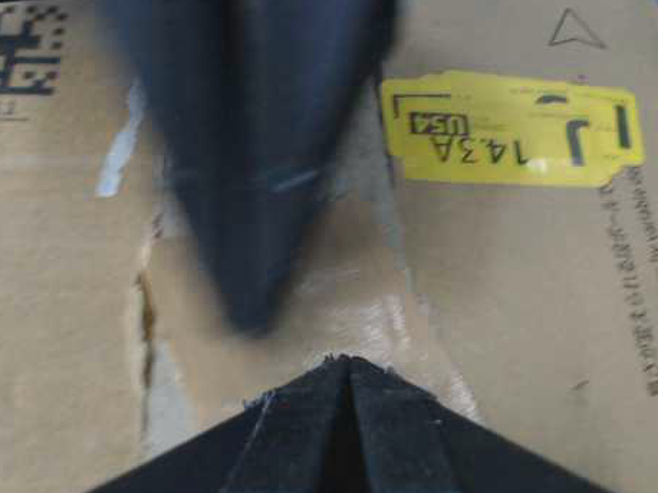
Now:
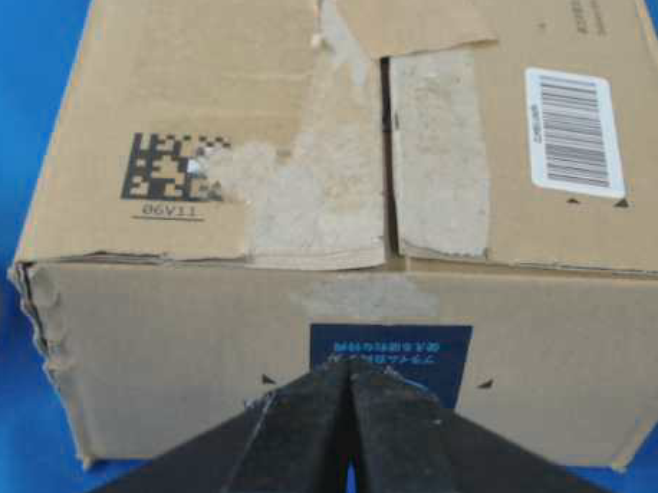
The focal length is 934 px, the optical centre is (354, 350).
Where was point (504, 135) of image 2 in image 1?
out of view
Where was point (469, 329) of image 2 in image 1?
out of view
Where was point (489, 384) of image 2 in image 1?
out of view
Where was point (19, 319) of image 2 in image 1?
out of view
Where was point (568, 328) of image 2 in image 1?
out of view
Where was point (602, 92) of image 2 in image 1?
out of view
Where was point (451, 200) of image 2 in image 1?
out of view
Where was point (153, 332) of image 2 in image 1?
out of view
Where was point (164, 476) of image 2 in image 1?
on the gripper
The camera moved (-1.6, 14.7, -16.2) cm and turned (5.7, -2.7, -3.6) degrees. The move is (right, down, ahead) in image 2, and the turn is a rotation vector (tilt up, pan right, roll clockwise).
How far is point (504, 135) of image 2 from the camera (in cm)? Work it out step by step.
Match in image 1: out of view, so can't triangulate
Depth by eye ≈ 30.1 cm
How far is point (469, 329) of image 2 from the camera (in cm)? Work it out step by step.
Match in image 1: out of view, so can't triangulate
Depth by eye ≈ 28.6 cm
